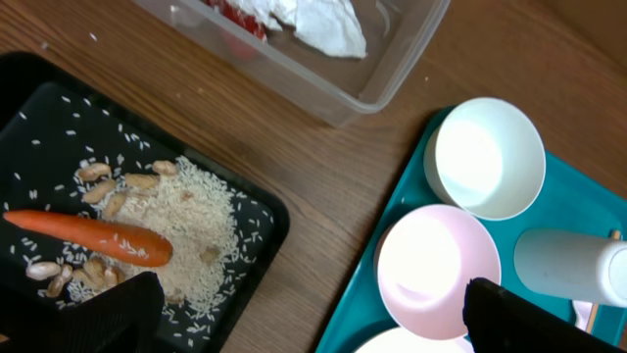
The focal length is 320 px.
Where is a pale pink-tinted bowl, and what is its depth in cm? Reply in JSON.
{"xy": [423, 305], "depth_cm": 32.2}
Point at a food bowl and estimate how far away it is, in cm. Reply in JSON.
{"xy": [484, 152], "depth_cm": 35.5}
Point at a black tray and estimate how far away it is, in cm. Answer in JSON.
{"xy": [37, 83], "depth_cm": 28.5}
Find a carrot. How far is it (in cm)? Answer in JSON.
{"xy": [124, 241], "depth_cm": 26.3}
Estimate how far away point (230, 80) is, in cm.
32.1
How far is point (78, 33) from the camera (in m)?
0.300
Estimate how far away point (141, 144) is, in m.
0.296
